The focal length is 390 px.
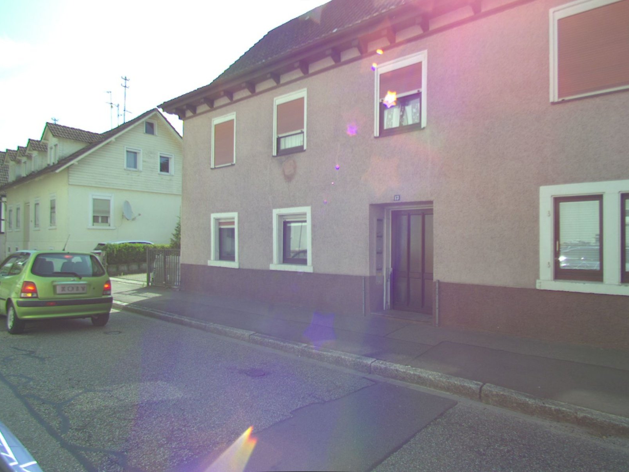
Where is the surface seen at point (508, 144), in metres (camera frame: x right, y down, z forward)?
(3.07, -1.41, 6.25)

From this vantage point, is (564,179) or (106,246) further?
(106,246)

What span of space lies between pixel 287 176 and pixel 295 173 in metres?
0.28

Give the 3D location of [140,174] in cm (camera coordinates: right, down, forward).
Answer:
(-972, -335, 2171)

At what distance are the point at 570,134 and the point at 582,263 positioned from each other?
6.06ft

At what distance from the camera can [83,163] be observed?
769 inches

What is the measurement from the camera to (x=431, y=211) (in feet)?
25.3

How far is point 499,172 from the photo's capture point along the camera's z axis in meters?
6.34

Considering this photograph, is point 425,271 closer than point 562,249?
No

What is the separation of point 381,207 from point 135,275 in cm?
1352

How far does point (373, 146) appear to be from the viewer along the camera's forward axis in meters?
7.73

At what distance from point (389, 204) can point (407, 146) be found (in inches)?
51.3

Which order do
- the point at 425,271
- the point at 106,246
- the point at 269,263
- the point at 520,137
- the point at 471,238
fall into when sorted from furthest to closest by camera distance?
the point at 106,246
the point at 269,263
the point at 425,271
the point at 471,238
the point at 520,137

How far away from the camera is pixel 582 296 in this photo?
5628 millimetres

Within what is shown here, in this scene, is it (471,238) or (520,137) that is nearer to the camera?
(520,137)

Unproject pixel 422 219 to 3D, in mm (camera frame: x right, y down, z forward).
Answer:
(2564, -379, 9327)

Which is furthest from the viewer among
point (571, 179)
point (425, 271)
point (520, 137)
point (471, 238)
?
point (425, 271)

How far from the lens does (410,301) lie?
929 cm

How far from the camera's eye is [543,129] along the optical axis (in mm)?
5938

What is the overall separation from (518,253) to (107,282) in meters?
7.05

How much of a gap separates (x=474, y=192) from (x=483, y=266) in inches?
47.0

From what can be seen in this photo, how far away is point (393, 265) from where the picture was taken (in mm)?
8205

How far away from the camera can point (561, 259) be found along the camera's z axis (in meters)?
5.91
